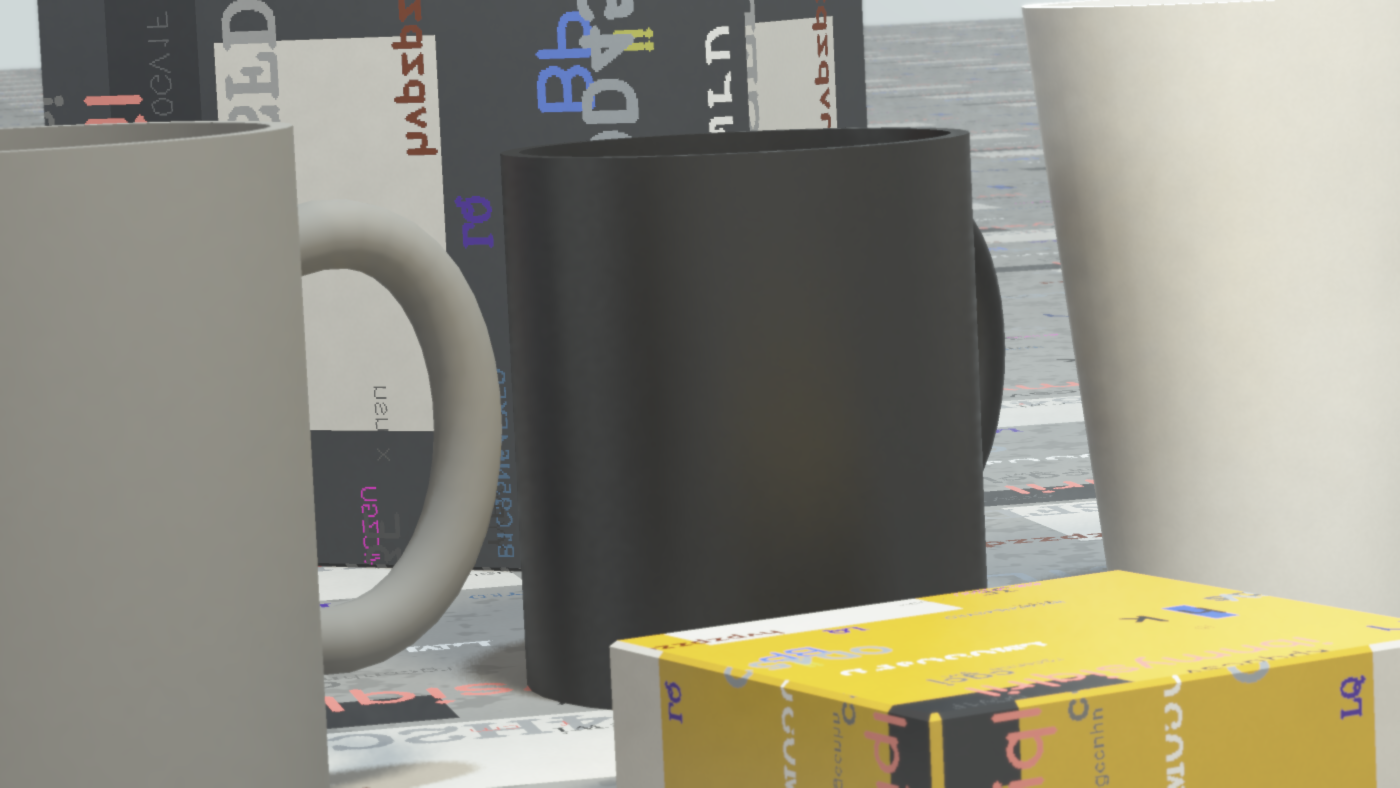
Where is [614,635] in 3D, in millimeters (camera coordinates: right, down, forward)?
(-13, 38, 679)

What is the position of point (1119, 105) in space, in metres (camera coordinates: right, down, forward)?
(0.069, -0.047, 0.710)

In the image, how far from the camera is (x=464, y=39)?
32.60 inches

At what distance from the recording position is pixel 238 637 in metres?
0.56

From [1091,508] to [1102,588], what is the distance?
0.25m

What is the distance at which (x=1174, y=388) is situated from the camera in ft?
2.35

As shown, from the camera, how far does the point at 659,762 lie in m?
0.60

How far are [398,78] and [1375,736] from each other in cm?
31.6

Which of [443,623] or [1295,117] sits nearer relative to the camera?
[1295,117]

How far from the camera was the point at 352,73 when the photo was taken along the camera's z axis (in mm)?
839

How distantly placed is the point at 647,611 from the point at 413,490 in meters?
0.18

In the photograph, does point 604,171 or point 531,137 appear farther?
point 531,137

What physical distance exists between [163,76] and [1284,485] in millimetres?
262

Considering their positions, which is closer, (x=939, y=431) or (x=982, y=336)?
(x=939, y=431)

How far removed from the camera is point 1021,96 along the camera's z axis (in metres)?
3.00

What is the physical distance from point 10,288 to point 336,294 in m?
0.30

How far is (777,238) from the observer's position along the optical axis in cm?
66.6

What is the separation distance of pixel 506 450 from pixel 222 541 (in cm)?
27.3

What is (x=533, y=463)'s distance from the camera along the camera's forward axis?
69.1 cm

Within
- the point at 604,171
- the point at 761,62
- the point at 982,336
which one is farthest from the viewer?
the point at 761,62

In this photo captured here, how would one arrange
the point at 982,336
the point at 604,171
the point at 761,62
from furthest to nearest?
the point at 761,62 → the point at 982,336 → the point at 604,171

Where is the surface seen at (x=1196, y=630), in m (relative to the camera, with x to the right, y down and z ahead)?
(0.068, 0.033, 0.595)

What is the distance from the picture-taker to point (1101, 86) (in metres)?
0.71
